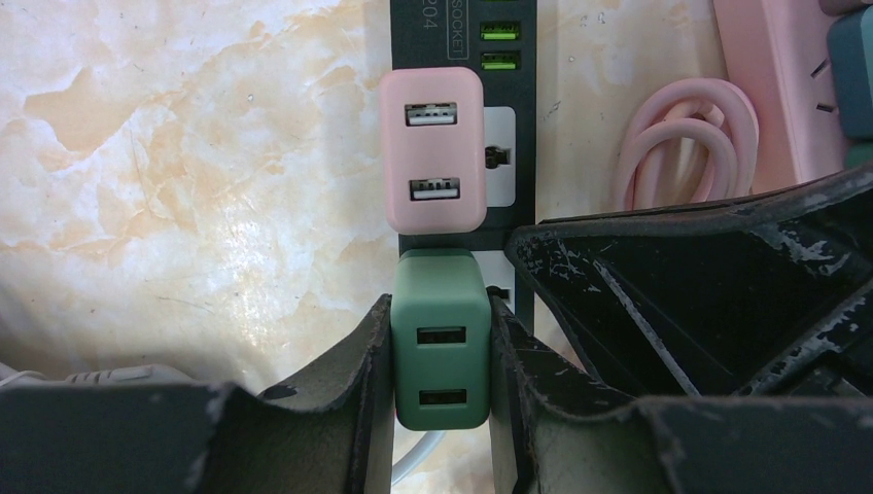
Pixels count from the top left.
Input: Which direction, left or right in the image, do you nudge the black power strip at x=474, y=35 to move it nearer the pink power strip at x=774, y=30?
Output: right
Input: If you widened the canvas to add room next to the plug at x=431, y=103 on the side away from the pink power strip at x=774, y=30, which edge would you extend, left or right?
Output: left
